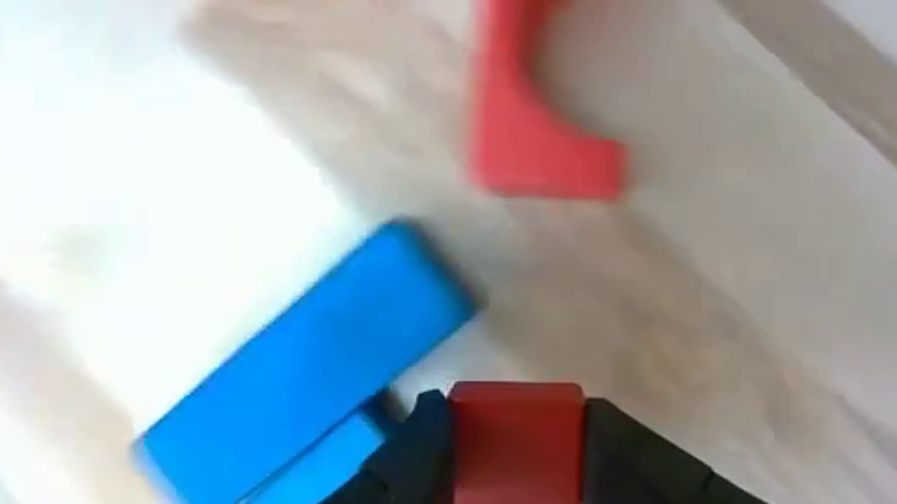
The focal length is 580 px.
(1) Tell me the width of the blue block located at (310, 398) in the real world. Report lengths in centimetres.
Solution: Around 2.9 centimeters
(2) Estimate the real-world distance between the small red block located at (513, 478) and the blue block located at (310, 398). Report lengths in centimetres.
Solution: Around 6.1 centimeters
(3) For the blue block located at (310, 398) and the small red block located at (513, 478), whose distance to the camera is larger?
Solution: The blue block
